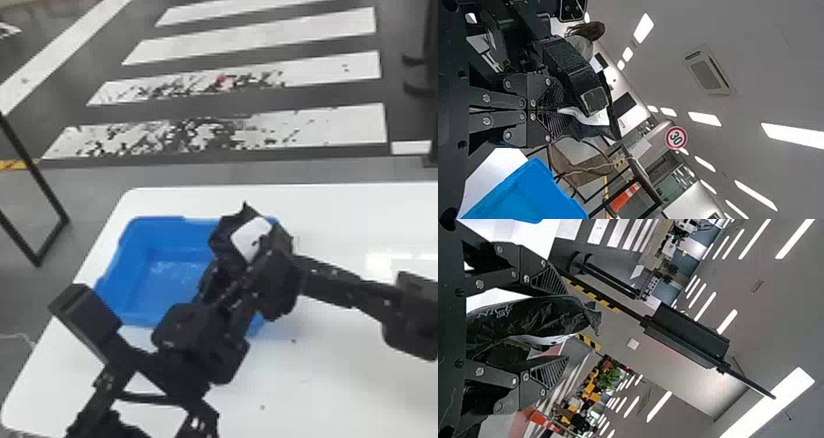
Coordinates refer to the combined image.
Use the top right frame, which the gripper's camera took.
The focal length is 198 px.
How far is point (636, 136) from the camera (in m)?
8.581
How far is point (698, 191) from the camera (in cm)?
830.6
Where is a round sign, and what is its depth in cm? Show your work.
Position in the image: (676, 138)
Edge pixels: (676, 126), (676, 149)
Size in the image = 149 - 126 = 23 px
Physical size ≈ 43.6 cm
Distance = focal length * physical size / size in the image = 198 * 43.6 / 23 = 375.3 cm
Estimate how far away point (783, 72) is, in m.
2.109
